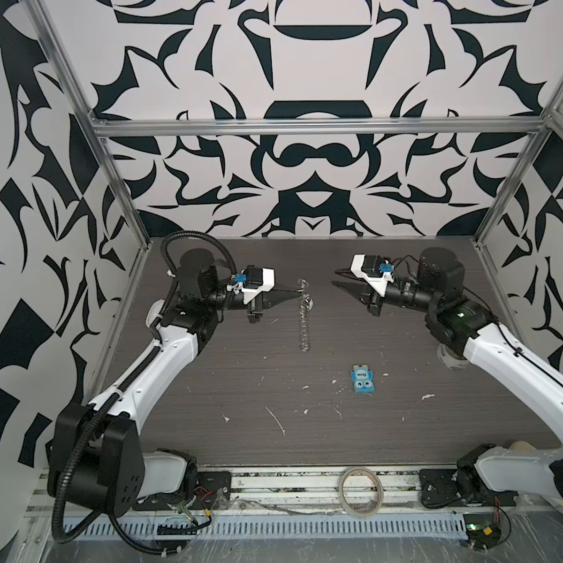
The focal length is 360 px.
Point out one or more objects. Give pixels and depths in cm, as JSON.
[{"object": "green circuit board", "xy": [483, 532], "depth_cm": 71.7}, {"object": "clear tape roll", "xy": [379, 481], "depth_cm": 75.8}, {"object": "blue owl eraser", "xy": [363, 378], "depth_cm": 89.9}]
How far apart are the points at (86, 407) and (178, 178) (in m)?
0.804
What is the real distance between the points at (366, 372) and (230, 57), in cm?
83.3
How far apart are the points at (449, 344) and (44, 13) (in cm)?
103.5
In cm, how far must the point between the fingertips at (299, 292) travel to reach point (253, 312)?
10.3
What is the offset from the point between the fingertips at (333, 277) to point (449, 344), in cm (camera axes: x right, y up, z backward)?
17.0, -10.5, 13.3
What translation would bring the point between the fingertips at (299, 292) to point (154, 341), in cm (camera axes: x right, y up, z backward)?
-22.4, -6.9, 14.2
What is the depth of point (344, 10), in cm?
76.1
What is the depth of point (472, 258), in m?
1.222
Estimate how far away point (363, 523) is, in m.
0.725
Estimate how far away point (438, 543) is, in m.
0.698
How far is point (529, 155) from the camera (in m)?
1.009
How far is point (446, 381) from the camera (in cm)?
92.1
